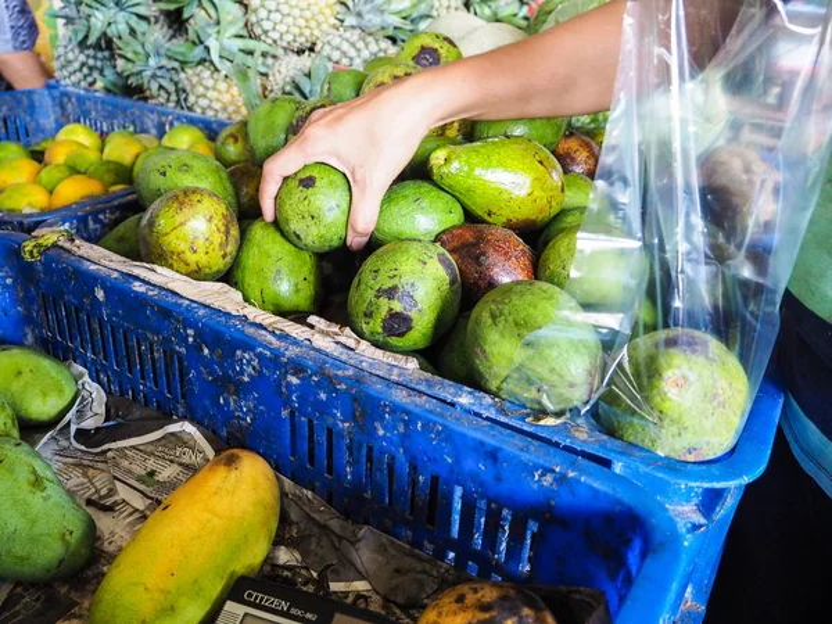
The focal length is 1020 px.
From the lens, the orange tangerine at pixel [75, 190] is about 1.13 metres away.
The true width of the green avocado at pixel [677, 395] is 0.10 metres.
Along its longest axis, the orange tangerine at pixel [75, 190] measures 0.06 metres.
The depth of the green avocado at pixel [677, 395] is 0.70 metres.
